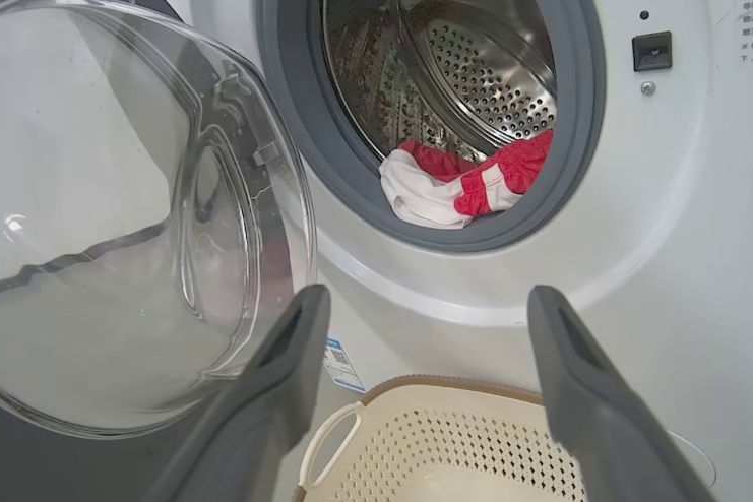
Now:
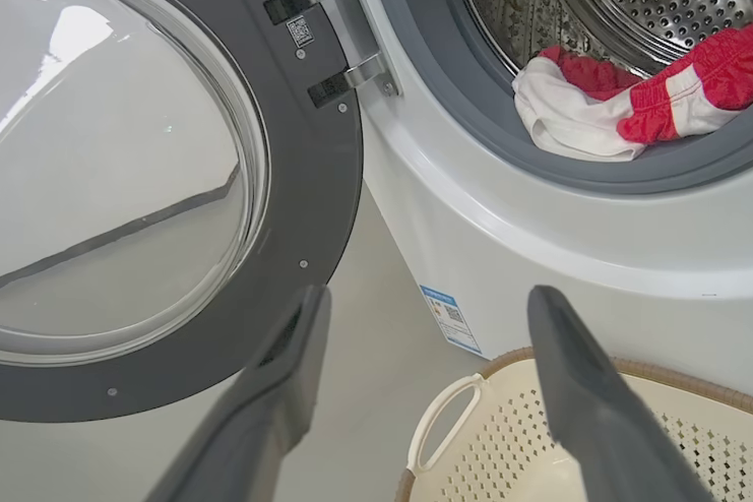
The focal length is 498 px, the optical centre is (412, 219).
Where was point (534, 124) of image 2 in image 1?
[395, 199]
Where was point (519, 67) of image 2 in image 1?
[384, 154]
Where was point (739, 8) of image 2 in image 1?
[550, 112]
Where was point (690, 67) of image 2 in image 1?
[496, 165]
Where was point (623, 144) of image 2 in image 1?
[457, 216]
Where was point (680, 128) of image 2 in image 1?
[492, 206]
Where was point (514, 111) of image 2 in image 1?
[380, 189]
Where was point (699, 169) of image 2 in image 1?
[502, 234]
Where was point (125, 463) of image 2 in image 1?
out of view
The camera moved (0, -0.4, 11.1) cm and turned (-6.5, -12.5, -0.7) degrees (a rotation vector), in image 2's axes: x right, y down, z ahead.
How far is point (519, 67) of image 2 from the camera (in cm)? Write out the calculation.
In image 1: (384, 154)
Lens distortion: small
Without the rotation = (384, 154) rotated by (6.5, 12.5, 0.7) degrees = (495, 94)
Disparity in y = 94 - 67 = 27 px
Pixels from centre = 94 - 219 = -125 px
Depth = (focal length · move down - pixels from centre · move ahead) / disparity = (498 · (-0.4) - (-125) · 11.1) / 27 = (-199.2 - (-1387.5)) / 27 = 1188.3 / 27 = 44.0 cm
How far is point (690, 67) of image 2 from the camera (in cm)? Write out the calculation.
In image 1: (496, 165)
Lens distortion: small
Without the rotation = (496, 165) rotated by (6.5, 12.5, 0.7) degrees = (618, 103)
Disparity in x = 618 - 690 = -72 px
Pixels from centre = 618 - 412 = 206 px
Depth = (focal length · move right - pixels from centre · move ahead) / disparity = (498 · 0 - 206 · 11.1) / (-72) = (0 - 2286.6) / (-72) = -2286.6 / (-72) = 31.8 cm
